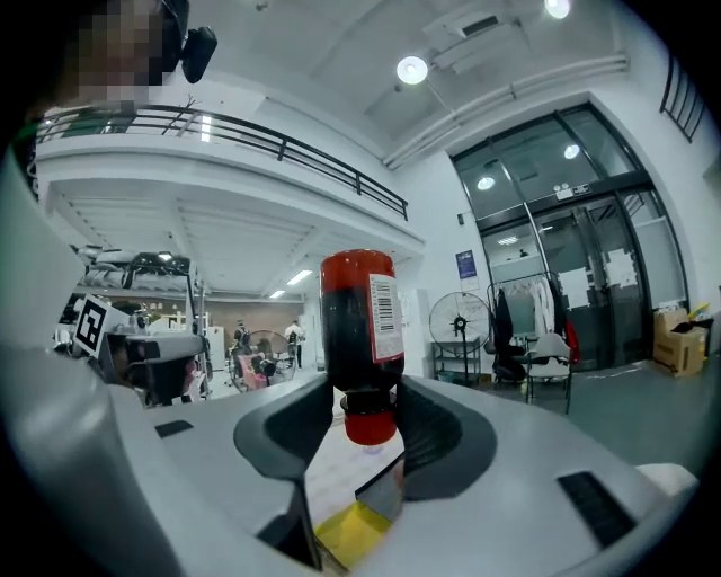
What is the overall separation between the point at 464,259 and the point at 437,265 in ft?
1.736

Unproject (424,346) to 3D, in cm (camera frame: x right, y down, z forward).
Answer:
(100.7, 92.3, 273.9)

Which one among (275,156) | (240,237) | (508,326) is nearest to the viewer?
(275,156)

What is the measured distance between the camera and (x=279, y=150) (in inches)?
69.44

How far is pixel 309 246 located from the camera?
271.5 cm

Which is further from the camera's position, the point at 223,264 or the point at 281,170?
the point at 223,264

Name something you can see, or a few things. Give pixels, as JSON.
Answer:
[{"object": "red cap", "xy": [368, 426]}]

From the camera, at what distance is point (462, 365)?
2546 mm

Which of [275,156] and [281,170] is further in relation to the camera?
[275,156]

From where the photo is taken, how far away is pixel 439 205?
3098 millimetres

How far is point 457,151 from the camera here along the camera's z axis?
2.941 metres

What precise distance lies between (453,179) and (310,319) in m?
6.242

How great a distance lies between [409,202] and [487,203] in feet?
5.555

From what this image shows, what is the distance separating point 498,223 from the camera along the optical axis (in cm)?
249.2

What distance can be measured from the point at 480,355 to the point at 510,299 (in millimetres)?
1044

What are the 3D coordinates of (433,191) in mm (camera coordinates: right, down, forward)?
(1467, -2180, 3208)

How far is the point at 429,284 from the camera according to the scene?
10.578 feet

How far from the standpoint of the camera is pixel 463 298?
2123 millimetres
